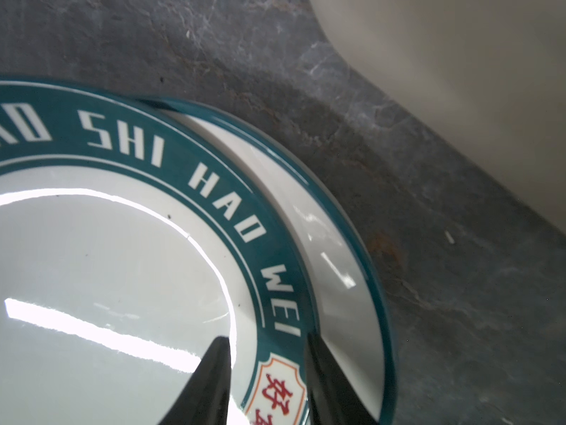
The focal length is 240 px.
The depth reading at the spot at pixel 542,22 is 7.8 cm.
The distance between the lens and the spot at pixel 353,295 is 8.1 cm.
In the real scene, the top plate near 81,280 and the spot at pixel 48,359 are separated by 4.7 cm, point to point.
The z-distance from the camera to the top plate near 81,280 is 10.8 cm.
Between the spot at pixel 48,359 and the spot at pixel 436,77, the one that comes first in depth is the spot at pixel 436,77.
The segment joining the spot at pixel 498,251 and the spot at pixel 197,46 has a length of 14.7 cm.
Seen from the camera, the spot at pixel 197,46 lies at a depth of 10.1 cm.
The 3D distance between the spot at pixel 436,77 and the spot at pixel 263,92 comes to 6.4 cm.
